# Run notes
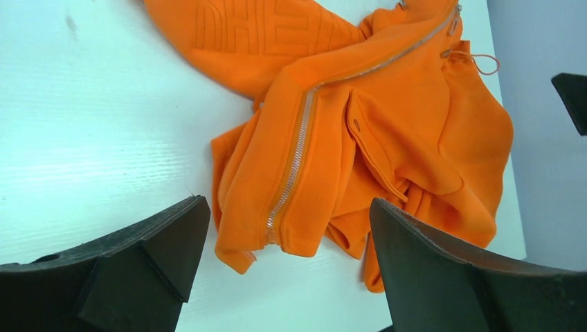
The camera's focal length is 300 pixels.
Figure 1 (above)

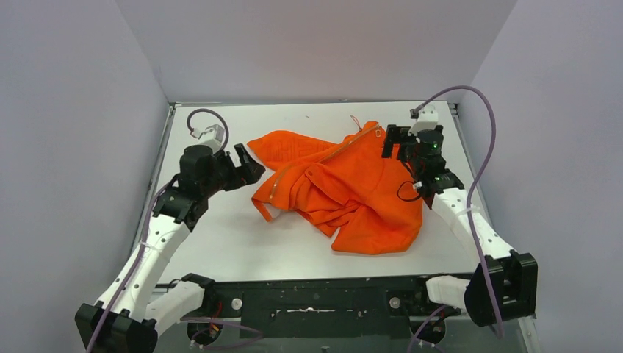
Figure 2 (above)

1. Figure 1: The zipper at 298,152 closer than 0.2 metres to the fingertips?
Yes
